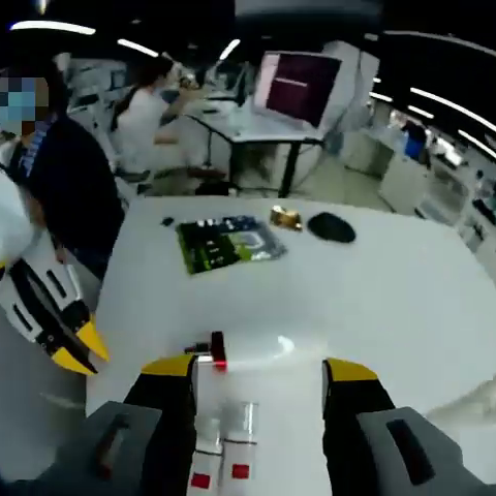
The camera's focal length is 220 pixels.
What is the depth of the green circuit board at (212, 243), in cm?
37.1
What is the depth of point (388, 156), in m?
2.690
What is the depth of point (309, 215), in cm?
45.6
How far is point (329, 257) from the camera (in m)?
0.370
